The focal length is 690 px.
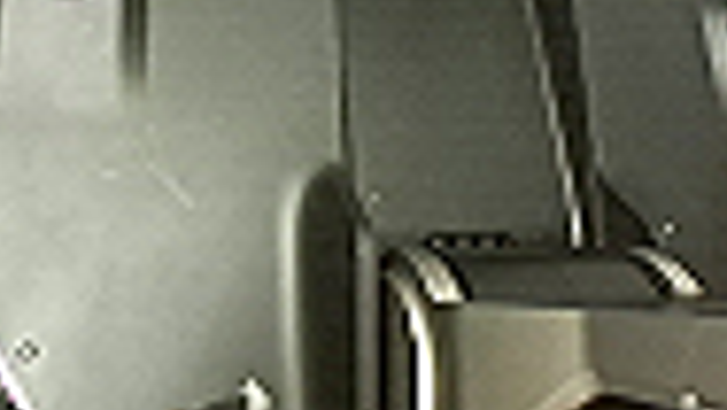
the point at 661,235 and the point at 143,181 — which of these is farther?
the point at 661,235

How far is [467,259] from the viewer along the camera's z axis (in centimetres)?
38.9

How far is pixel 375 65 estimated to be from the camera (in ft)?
1.643

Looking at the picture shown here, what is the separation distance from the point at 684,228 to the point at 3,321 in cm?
46.3

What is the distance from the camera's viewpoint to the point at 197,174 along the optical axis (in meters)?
0.408

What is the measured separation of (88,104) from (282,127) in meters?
0.115

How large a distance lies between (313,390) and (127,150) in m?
0.174

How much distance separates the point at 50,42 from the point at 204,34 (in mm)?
90

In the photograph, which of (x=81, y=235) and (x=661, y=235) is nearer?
(x=81, y=235)

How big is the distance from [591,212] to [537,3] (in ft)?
0.583

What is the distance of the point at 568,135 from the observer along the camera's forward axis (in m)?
0.527

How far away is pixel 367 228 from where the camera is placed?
391 millimetres

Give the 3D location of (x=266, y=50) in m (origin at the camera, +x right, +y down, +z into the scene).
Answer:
(-0.062, -0.099, 0.436)

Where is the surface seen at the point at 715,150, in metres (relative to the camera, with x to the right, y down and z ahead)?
(0.275, -0.043, 0.549)

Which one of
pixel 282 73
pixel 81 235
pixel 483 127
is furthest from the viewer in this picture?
pixel 483 127

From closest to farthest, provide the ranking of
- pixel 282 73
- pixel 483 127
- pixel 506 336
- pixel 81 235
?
pixel 506 336, pixel 81 235, pixel 282 73, pixel 483 127

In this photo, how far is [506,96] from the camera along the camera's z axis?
0.531 m

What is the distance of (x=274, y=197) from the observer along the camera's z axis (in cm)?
41.9

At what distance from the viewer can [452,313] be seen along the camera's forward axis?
33.4cm

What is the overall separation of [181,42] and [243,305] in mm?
164

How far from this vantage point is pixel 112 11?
15.85 inches

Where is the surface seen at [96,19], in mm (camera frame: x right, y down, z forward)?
(-159, -110, 399)

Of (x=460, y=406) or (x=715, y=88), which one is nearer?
(x=460, y=406)
